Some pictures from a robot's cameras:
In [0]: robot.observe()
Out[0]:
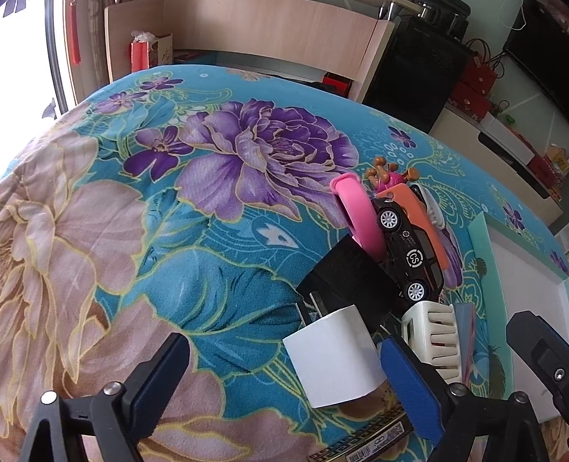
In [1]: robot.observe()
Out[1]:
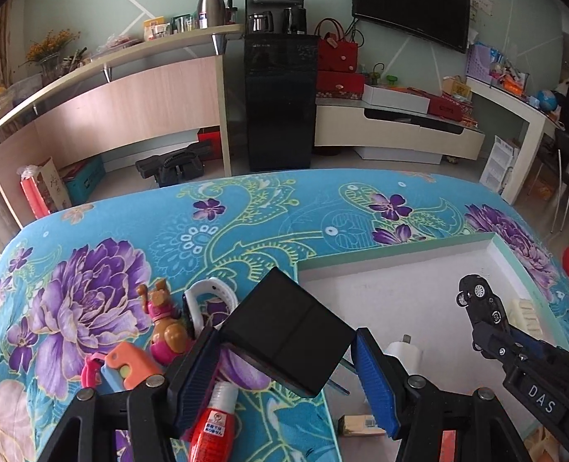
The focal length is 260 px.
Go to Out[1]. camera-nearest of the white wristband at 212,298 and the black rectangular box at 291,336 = black rectangular box
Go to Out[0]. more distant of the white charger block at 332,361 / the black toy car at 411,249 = black toy car
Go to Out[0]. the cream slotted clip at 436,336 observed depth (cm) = 11
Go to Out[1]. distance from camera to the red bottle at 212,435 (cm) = 12
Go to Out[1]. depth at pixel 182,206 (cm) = 33
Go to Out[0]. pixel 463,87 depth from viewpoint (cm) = 97
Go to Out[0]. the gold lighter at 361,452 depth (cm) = 9
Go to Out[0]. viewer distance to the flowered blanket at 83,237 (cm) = 14
